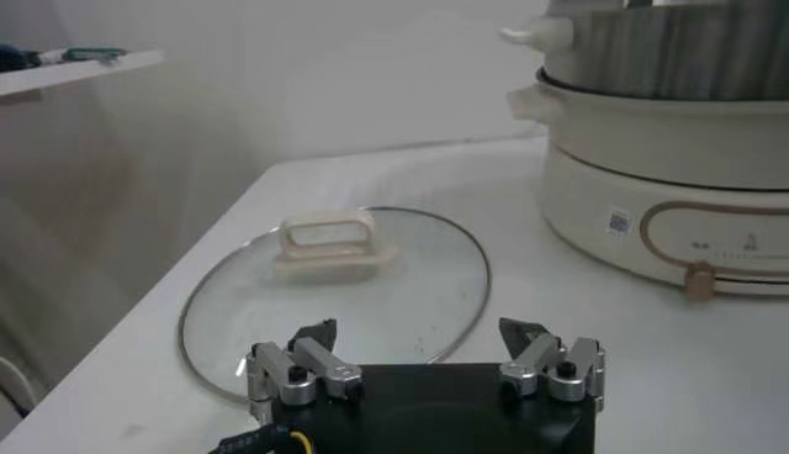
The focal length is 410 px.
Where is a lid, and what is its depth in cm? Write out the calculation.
Position in the image: (398, 283)
Edges: (178, 329), (489, 265)
Size in the image = √((489 - 178)² + (329 - 265)²) = 318 px
Physical size ≈ 28.1 cm
Depth = focal length · physical size / size in the image = 410 · 28.1 / 318 = 36.2 cm
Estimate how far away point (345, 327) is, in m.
0.328
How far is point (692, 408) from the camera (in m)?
0.235
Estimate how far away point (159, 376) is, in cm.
30.5
